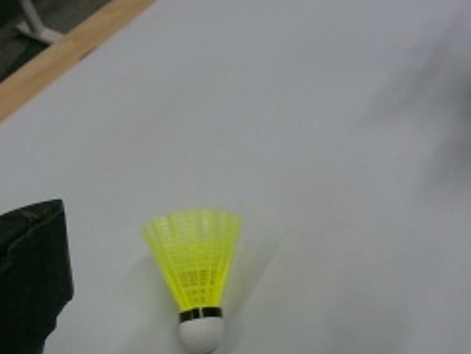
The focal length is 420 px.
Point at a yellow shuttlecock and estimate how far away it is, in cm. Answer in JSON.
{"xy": [190, 237], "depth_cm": 25.1}
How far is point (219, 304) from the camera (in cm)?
25.5
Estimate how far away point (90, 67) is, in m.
0.46
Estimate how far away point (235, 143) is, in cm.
36.3
